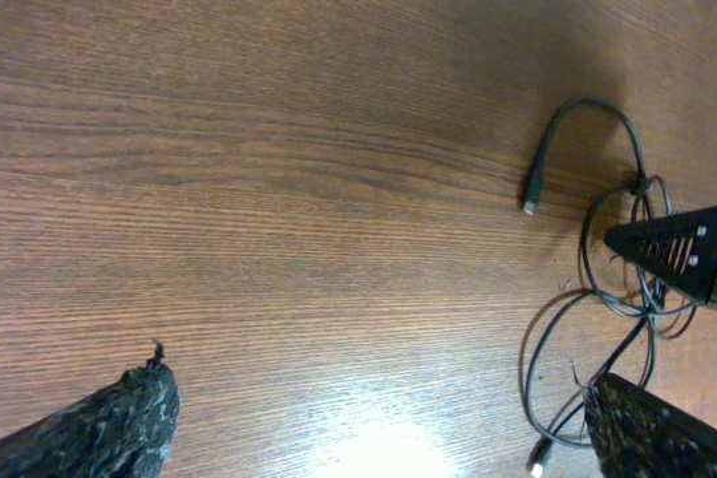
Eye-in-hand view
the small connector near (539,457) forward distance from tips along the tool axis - 147 millimeters.
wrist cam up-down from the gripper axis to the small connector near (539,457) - Down 216 millimeters.
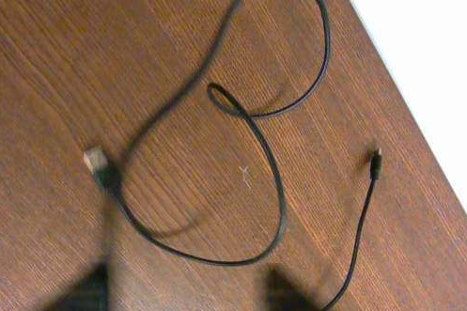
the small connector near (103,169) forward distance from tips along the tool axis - 130 millimeters.
